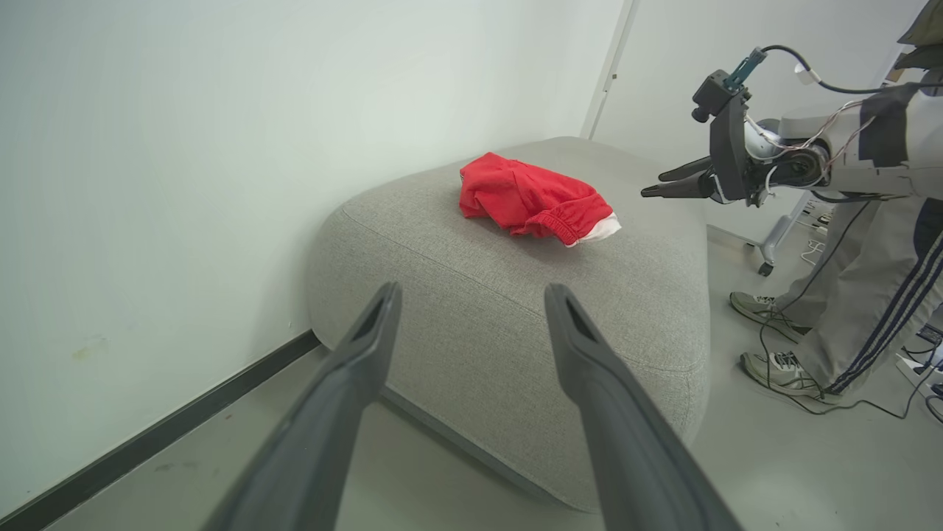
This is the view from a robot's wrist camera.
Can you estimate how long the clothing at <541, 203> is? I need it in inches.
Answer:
8.0 in.
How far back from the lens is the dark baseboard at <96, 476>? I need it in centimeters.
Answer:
41.2 cm.
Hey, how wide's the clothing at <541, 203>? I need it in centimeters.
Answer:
8.5 cm.
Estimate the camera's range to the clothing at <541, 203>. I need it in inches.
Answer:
16.8 in.
